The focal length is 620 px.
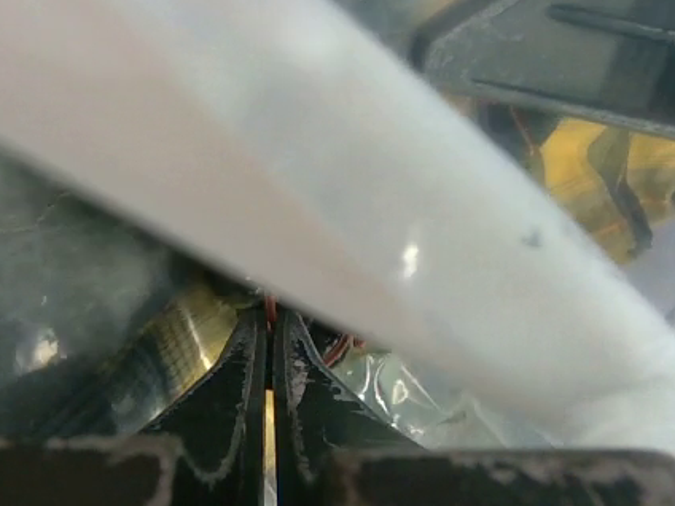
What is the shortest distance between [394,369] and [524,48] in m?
0.12

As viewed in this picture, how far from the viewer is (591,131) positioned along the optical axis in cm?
35.5

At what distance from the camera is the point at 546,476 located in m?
0.03

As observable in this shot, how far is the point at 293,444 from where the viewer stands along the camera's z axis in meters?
0.08

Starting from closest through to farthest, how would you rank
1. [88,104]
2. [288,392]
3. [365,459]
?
[365,459] → [288,392] → [88,104]

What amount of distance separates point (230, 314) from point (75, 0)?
0.287 feet

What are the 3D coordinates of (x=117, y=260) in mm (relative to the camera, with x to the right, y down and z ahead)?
(-53, 2, 146)

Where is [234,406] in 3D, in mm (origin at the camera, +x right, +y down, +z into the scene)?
(-15, 22, 90)

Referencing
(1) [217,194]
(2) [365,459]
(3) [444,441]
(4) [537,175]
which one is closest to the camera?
(2) [365,459]

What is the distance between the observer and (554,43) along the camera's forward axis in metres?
0.16

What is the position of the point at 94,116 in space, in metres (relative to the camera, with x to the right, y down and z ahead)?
(-0.051, -0.029, 0.126)

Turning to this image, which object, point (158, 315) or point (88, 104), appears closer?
point (88, 104)

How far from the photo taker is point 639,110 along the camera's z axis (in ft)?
0.57

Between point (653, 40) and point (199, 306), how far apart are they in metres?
0.14

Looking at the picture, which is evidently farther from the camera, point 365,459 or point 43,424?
point 43,424

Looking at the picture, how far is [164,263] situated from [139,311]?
0.046 ft

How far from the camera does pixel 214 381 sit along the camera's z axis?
0.10 meters

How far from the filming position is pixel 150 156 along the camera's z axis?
13.7cm

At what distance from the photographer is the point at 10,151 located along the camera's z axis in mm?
125

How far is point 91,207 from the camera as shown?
5.54 inches

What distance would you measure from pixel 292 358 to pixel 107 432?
0.191 feet

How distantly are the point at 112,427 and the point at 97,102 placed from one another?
0.07 meters

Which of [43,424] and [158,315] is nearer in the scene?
[43,424]
